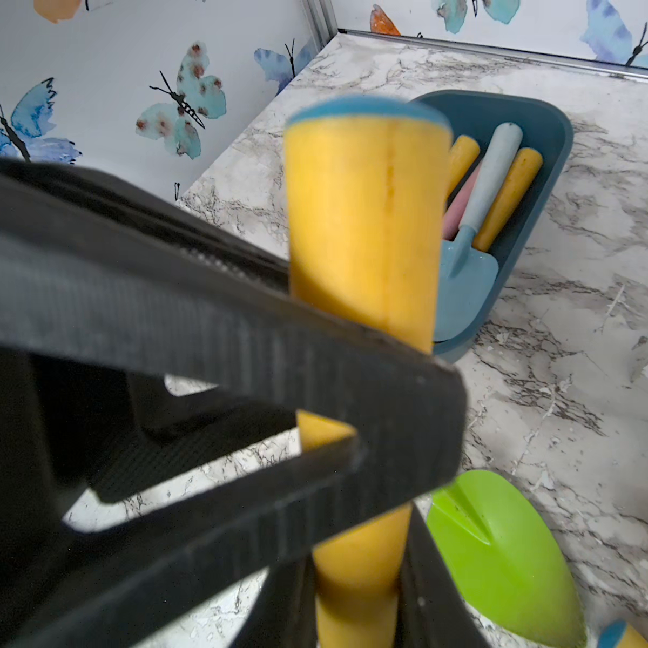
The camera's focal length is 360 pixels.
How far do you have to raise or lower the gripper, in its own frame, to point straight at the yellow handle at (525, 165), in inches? 2.4 in up
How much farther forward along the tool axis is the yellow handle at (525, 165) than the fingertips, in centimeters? 28.3 cm
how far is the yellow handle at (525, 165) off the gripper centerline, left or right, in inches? 6.1 in right
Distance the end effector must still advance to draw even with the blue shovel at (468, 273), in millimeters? 223 mm
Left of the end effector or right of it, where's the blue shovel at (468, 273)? Right
